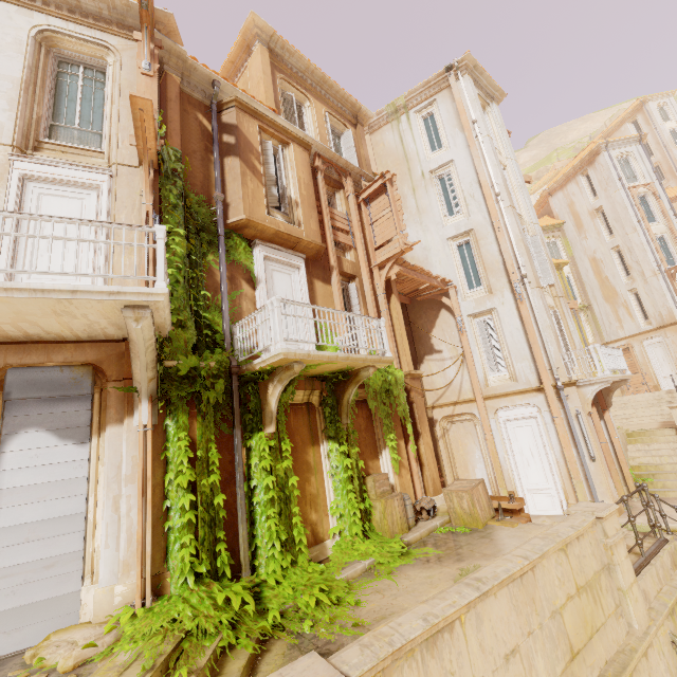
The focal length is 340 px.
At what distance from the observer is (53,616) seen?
5.06 meters

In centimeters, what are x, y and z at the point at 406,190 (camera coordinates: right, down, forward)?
(355, -767, 1759)

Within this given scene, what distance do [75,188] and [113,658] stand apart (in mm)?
7968

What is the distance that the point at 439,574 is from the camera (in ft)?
21.4

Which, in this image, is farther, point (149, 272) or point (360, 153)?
point (360, 153)

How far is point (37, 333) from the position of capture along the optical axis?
18.1ft

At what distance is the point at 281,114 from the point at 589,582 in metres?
14.3

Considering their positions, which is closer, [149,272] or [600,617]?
[600,617]

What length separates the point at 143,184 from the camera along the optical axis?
7.10 m

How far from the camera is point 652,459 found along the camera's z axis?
14.1m

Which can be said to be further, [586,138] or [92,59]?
[586,138]

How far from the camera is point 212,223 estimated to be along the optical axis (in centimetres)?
855

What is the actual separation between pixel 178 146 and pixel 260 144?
2.77 metres

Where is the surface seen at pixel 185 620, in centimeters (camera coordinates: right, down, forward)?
(-214, 394, 473)

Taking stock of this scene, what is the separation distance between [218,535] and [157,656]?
202 cm

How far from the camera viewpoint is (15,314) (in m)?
4.79

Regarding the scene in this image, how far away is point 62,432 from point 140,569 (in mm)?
2617

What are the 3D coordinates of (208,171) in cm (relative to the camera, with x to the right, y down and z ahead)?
(-346, -445, 904)

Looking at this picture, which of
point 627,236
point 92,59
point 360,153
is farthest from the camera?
point 627,236

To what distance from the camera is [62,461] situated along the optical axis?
564 centimetres

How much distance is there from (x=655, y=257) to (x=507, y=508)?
27.7 metres

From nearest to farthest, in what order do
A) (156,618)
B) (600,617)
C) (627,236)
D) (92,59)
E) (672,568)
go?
(600,617) → (156,618) → (672,568) → (92,59) → (627,236)

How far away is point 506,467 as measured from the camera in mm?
13141
